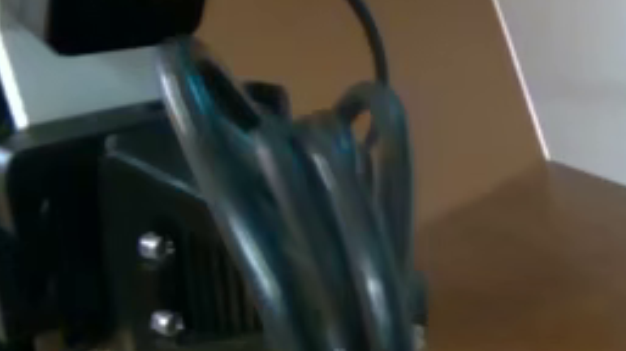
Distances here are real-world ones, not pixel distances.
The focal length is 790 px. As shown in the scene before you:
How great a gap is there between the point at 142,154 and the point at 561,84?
0.904m

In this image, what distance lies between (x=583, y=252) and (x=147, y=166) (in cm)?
75.2

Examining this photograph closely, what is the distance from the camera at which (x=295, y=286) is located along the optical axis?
0.316 ft

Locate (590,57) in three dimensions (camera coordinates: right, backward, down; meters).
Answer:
(0.334, -0.924, -0.143)

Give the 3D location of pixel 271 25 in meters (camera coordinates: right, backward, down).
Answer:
(-0.047, -1.028, -0.186)

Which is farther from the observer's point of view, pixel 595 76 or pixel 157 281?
pixel 595 76

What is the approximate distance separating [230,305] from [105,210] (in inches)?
1.48

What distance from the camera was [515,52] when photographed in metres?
1.110

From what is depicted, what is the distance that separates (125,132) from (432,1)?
926 millimetres

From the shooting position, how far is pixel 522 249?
3.027 ft

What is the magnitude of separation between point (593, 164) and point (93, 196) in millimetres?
924

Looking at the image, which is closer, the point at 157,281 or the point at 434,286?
the point at 157,281

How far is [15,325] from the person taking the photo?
20.5cm

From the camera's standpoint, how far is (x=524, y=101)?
1.136 meters

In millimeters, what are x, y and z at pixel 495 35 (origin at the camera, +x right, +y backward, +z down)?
(260, -1110, -198)

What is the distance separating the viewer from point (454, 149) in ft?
3.672

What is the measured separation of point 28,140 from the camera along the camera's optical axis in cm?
19.9

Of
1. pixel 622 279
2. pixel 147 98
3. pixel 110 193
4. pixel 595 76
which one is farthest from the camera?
pixel 595 76

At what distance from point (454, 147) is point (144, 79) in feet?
3.028

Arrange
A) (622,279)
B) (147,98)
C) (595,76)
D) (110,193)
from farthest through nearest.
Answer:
(595,76) > (622,279) > (147,98) > (110,193)

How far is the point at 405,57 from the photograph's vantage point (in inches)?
42.54

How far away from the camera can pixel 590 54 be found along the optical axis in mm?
922
